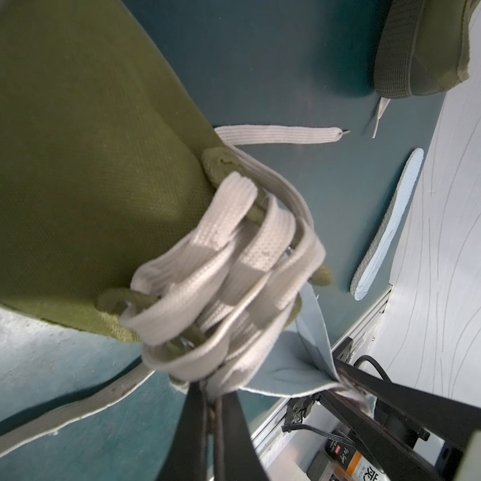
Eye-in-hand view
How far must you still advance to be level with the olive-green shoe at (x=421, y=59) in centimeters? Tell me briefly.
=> 18.8 cm from the fingertips.
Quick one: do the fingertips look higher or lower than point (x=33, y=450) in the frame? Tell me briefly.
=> In the frame, the fingertips appear higher than point (x=33, y=450).
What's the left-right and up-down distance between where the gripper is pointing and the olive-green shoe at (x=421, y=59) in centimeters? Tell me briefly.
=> 17.1 cm right and 10.7 cm up in the tool frame.
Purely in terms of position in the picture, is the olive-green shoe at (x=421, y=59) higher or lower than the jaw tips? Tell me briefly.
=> The olive-green shoe at (x=421, y=59) is higher in the picture.
